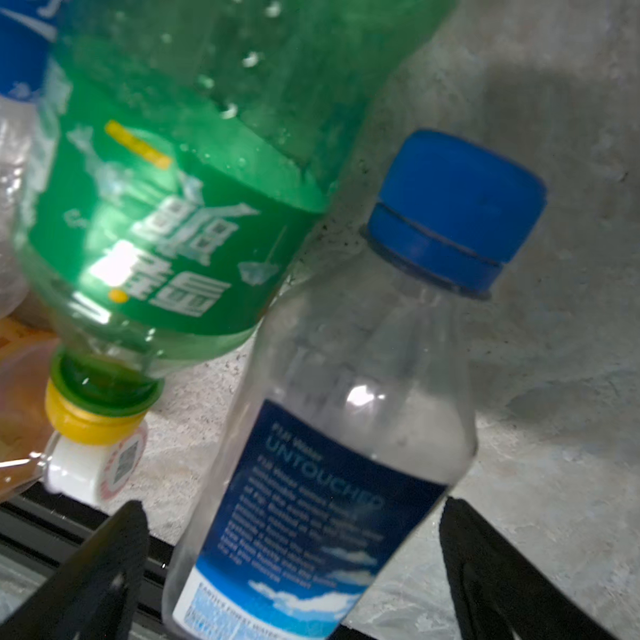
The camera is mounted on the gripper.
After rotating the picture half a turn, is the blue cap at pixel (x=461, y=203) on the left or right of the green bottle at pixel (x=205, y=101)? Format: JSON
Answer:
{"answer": "left"}
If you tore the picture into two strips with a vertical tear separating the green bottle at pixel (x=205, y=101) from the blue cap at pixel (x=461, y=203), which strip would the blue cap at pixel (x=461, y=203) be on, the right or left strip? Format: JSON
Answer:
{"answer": "right"}
